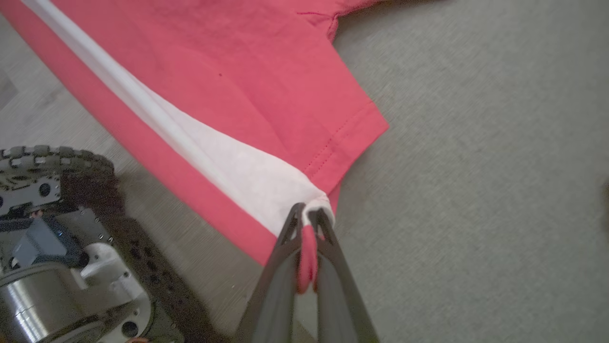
The spot at [503, 90] lies at roughly 0.160 m from the camera.
The spot at [528, 49] appears at a camera distance of 0.162 m.
Along the camera's viewing axis, the spot at [531, 203] is 0.151 m out.
The depth of the spot at [564, 313] is 0.148 m.
